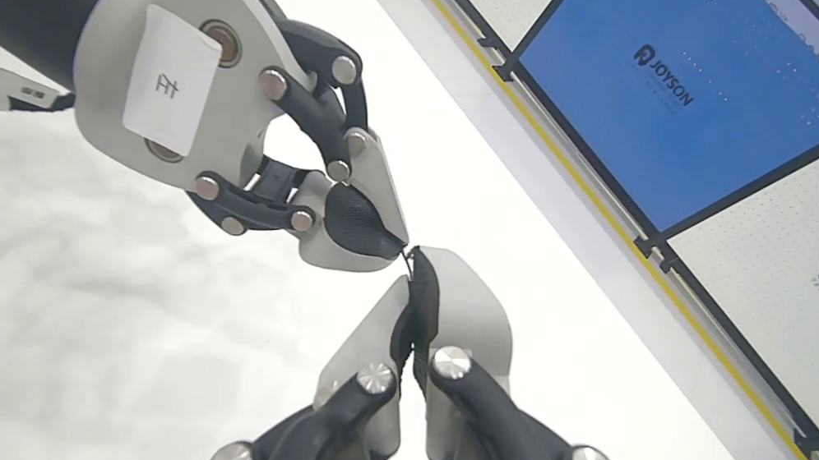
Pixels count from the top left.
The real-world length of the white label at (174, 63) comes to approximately 4.0cm.
